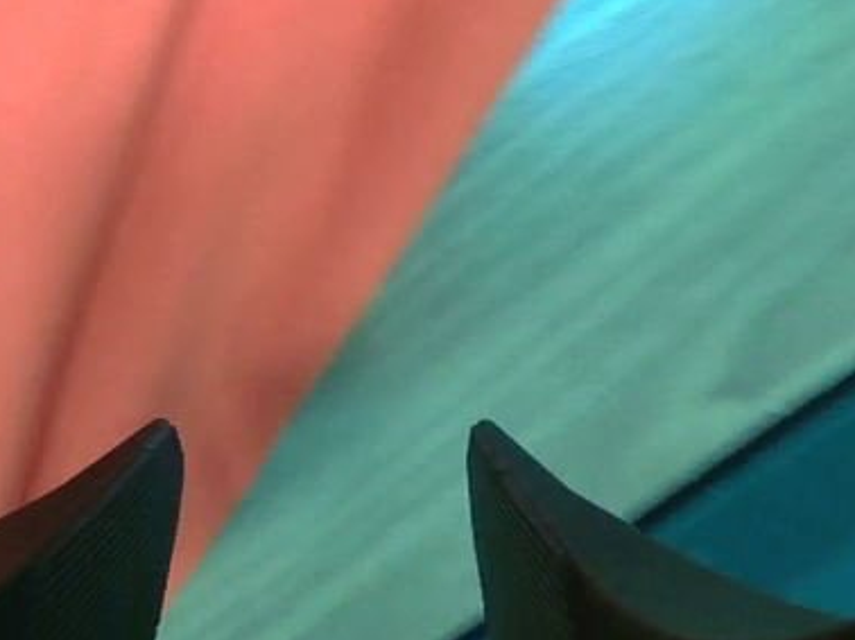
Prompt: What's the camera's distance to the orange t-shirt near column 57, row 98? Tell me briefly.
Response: 14.6 cm from the camera.

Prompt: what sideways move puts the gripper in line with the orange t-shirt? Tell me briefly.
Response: It comes to 4.3 cm left.

